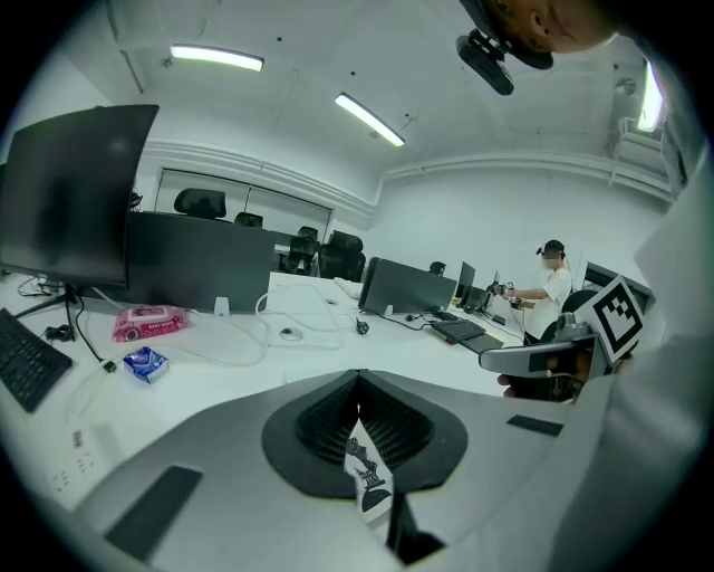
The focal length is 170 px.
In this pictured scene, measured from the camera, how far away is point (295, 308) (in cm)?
59.1

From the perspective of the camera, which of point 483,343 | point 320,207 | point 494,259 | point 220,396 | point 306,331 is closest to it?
point 220,396

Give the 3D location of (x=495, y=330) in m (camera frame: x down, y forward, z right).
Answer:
(0.308, 1.022, 1.049)

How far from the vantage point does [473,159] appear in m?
1.827

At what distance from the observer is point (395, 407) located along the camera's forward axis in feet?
0.220

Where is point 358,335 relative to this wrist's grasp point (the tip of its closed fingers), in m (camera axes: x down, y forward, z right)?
(0.096, 0.415, 0.003)

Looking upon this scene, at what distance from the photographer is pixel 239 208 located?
263.8cm

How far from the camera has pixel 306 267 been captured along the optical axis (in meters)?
2.773

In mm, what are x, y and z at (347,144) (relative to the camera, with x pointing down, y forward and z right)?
(-2895, 2760, -157)

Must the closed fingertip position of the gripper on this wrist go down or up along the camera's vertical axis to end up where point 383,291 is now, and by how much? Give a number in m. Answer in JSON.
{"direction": "up", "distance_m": 0.044}

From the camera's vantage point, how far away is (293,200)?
315.6 centimetres

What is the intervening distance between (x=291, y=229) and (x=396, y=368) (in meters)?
3.588

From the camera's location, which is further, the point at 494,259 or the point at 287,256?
the point at 287,256

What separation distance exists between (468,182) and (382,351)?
3122 millimetres

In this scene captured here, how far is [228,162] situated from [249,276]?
3.064 meters

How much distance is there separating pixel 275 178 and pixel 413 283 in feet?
10.184

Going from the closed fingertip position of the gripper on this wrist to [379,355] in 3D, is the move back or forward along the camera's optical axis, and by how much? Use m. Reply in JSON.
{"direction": "forward", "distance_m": 0.331}

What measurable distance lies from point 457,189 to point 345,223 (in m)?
2.423

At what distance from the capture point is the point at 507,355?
135 millimetres

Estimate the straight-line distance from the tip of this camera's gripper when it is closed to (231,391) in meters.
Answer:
0.257

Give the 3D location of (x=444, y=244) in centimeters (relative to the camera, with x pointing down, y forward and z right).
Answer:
(-72.8, 249.1, 144.6)

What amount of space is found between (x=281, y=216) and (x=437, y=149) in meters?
3.316

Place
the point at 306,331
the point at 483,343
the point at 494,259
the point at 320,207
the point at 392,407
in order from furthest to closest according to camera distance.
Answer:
the point at 320,207
the point at 494,259
the point at 483,343
the point at 306,331
the point at 392,407

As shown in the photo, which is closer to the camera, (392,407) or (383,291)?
(392,407)

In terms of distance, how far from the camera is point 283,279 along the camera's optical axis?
92.2 centimetres

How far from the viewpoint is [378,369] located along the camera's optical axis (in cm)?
38.2

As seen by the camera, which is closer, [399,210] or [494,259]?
[494,259]
